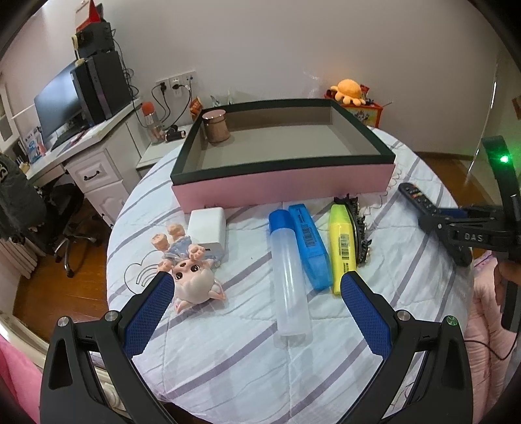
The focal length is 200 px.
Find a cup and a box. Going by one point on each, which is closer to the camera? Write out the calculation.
Cup: at (215, 126), depth ≈ 33.8 cm
Box: at (280, 189), depth ≈ 23.1 cm
Depths: 23.1 < 33.8
Closer: box
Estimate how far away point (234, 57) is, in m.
0.865
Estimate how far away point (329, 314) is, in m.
0.149
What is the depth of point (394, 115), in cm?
115.1
